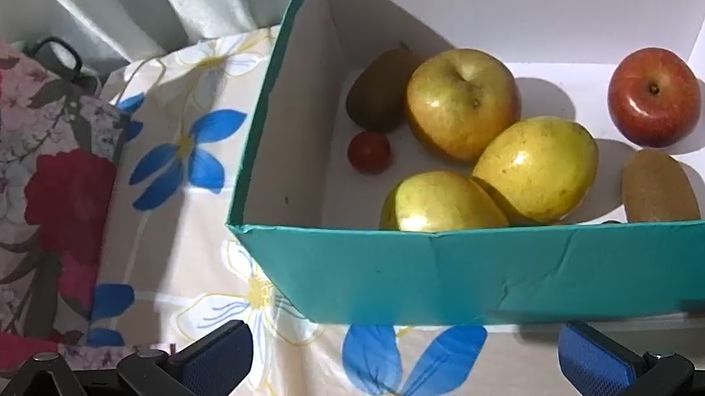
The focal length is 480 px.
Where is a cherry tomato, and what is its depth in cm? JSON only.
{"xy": [368, 153], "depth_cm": 29.9}
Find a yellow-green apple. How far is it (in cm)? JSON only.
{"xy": [461, 95], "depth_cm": 26.3}
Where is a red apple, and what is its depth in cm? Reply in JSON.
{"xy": [653, 98], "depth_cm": 26.3}
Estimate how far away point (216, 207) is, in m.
0.313
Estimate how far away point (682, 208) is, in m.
0.238
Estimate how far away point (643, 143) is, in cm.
27.8
